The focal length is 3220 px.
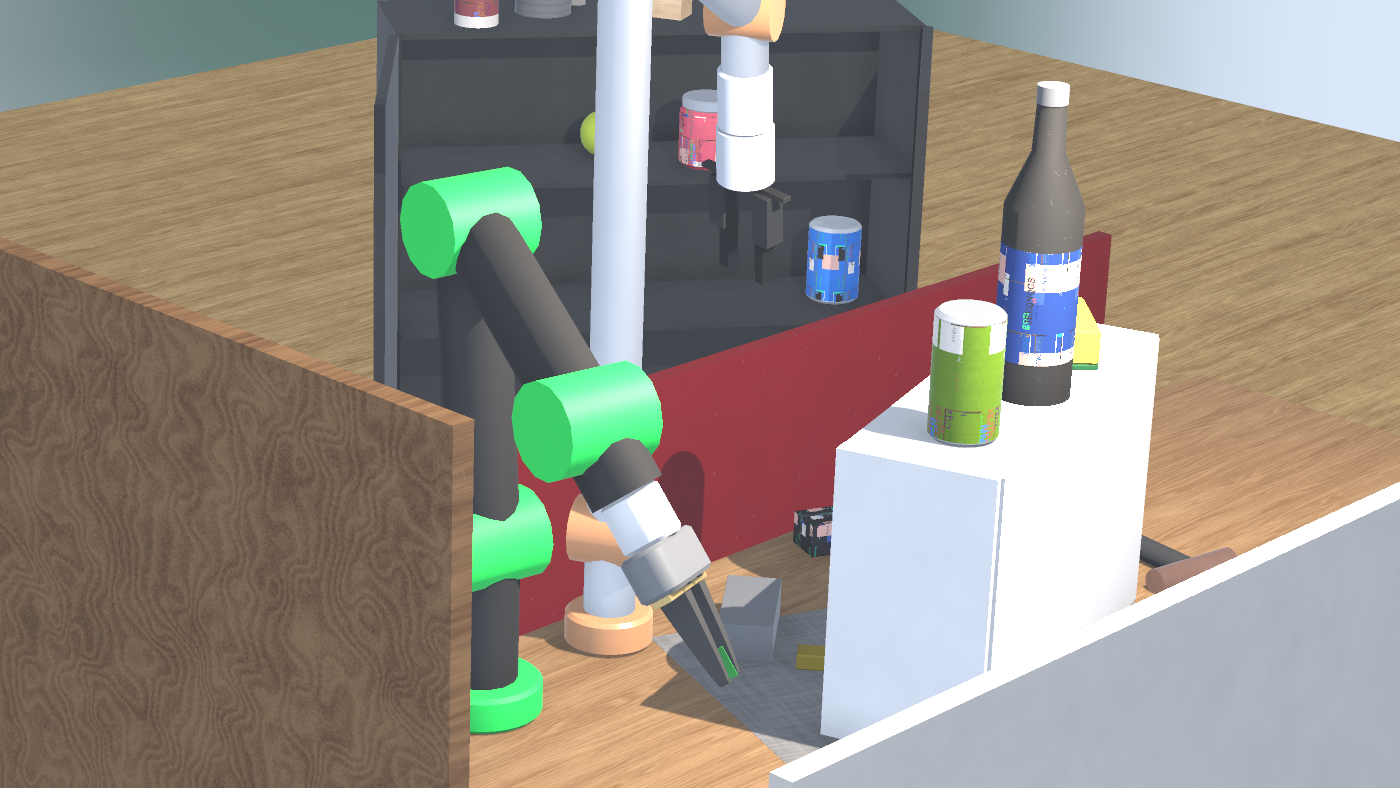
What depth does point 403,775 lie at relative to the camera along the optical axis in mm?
2339

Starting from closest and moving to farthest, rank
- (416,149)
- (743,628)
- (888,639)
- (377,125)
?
(888,639)
(743,628)
(377,125)
(416,149)

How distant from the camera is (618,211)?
2.993 m

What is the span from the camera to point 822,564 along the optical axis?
132.90 inches

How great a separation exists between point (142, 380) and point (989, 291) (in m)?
1.634

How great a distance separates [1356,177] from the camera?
24.777 feet

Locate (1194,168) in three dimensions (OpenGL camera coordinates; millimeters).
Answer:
(1164, 531, -7573)

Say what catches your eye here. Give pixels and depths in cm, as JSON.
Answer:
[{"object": "can", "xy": [967, 373], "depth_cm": 288.4}, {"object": "bottle", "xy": [1042, 261], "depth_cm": 297.2}]

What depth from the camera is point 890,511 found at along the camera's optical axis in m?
2.892

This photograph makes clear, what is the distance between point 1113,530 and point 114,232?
3.980 m

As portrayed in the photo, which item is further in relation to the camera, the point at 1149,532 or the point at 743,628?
the point at 1149,532

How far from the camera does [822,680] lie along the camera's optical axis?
3.105 metres

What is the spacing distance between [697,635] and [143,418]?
508 millimetres

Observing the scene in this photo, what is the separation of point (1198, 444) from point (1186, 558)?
0.415 metres

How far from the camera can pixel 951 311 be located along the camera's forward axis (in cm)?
289.1

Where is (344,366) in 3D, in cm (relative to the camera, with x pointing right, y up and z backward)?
(-66.9, 5.2, -605.6)

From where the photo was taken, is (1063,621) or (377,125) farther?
(377,125)

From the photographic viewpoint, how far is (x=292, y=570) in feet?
7.790
